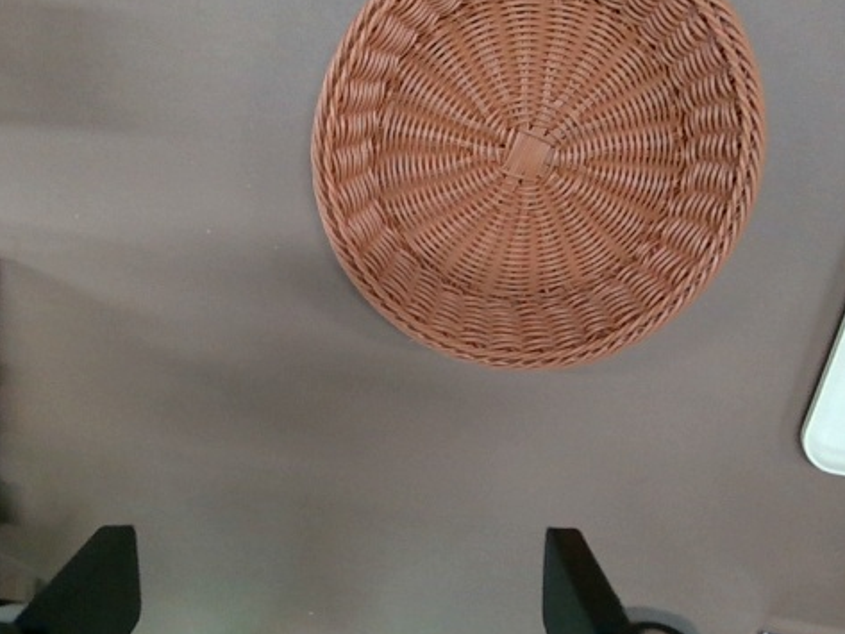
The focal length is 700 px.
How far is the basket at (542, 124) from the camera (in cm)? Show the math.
Real size ≈ 29.0 cm
Edge pixels: (313, 139), (763, 139)
Size in the image = 763 - 313 = 450 px
Depth = focal length * real size / size in the image = 700 * 29.0 / 450 = 45.1 cm
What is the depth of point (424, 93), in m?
0.49
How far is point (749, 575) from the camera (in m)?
0.60
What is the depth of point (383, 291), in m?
0.49
